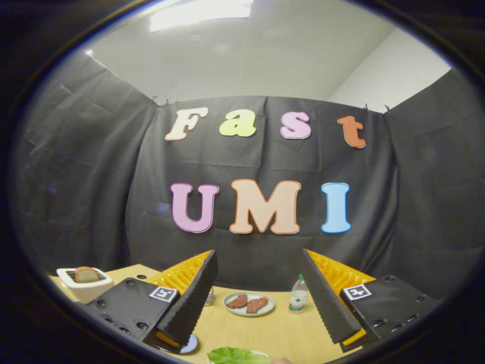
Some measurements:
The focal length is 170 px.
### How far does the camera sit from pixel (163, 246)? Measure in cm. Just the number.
80.2

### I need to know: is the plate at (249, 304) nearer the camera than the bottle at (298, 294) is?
No

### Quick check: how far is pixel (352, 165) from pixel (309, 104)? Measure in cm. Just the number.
54.2

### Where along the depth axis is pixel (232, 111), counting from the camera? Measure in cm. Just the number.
95.5

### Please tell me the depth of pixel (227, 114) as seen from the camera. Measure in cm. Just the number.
94.9

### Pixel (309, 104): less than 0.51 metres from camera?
No

